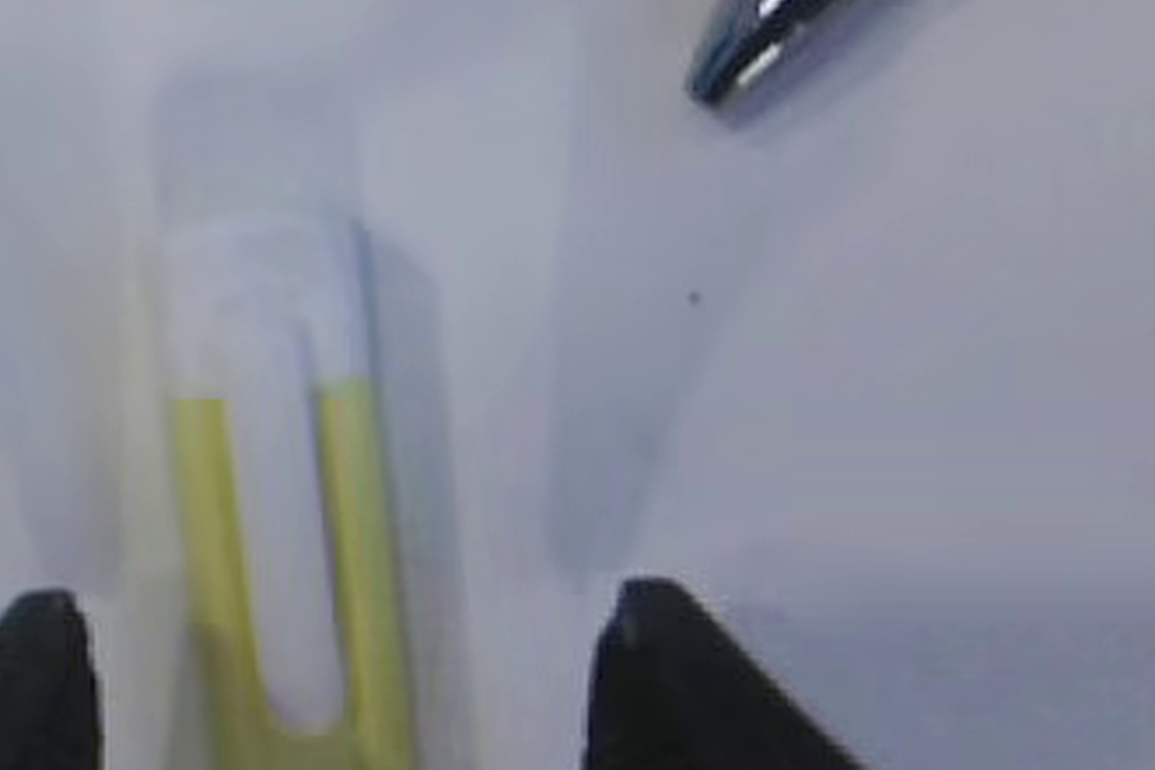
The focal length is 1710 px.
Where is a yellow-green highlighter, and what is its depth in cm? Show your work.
Location: (278, 428)
Opposite edges: (211, 715), (409, 692)
Size in pixels = √((409 - 211)² + (715 - 692)²) = 199 px
Physical size ≈ 1.5 cm
Distance = focal length × physical size / size in pixels = 1710 × 1.5 / 199 = 12.9 cm
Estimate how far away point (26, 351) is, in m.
0.131
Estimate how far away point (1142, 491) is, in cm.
13.5
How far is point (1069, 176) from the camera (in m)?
0.130
